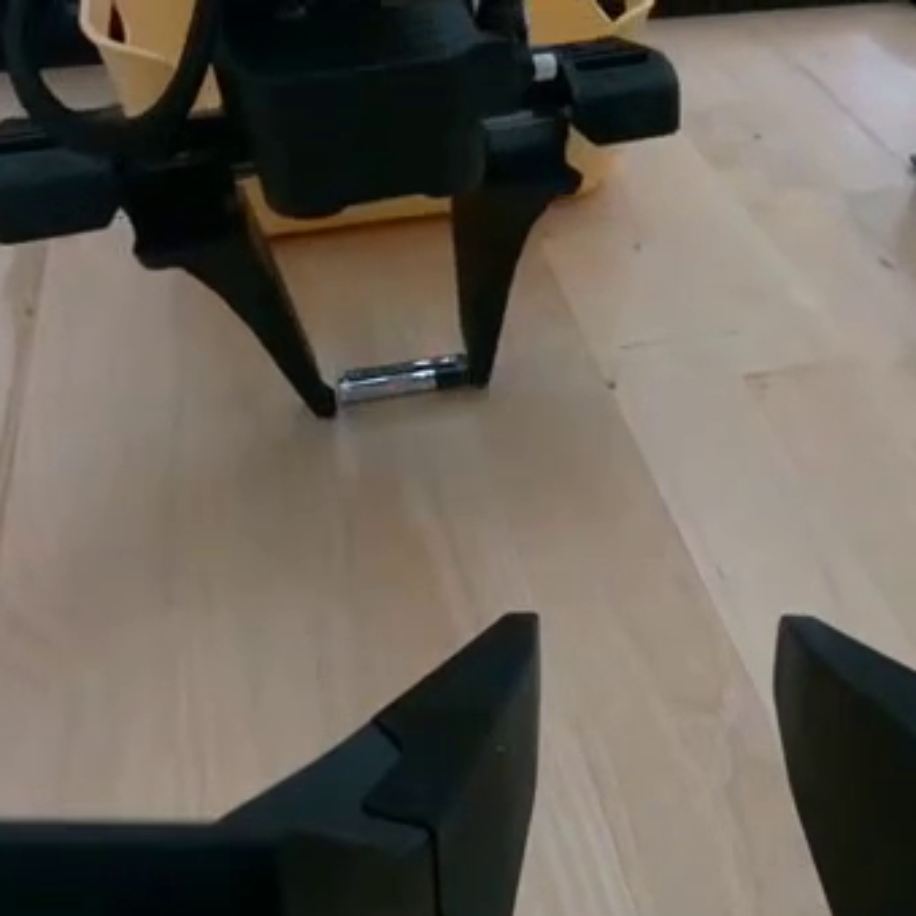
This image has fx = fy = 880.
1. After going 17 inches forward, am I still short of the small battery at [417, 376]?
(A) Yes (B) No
B
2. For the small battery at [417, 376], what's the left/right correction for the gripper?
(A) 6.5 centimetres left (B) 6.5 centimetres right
A
